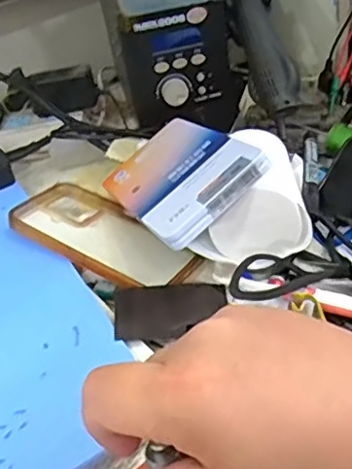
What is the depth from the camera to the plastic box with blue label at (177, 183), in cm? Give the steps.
Edges: (139, 222), (233, 135)
Actual size across the view: about 11.2 cm
Size in the image = sqrt((233 - 139)^2 + (222 - 135)^2) = 128 px
Focal length: about 620 px
Depth = focal length * actual size / size in the image = 620 * 11.2 / 128 = 54.2 cm
